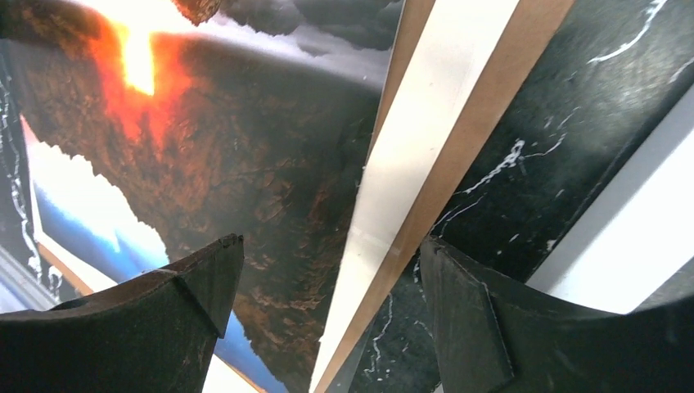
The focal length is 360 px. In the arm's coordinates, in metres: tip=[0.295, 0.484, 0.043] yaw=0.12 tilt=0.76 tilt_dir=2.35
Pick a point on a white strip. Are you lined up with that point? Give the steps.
White strip: at (466, 24)
Where the gripper would land if lowered straight down: (351, 227)
Offset right in the picture ~ 0.044 m
Offset up in the picture ~ 0.083 m
Picture right, in the arm's axes = (cos(yaw), sin(yaw)) = (cos(0.12), sin(0.12)) = (0.993, 0.120)
Picture up, in the arm's axes = (-sin(yaw), cos(yaw)) = (-0.120, 0.993)
Move = offset right * picture right + offset up * picture up = 0.044 * (0.993, 0.120) + 0.083 * (-0.120, 0.993) = (0.034, 0.088) m
Target = tip + move = (0.295, 0.484) + (0.034, 0.088) = (0.329, 0.572) m
Length of the move = sqrt(0.034**2 + 0.088**2) = 0.094 m
Lined up (within 0.02 m)? 0.094 >= 0.02, so no
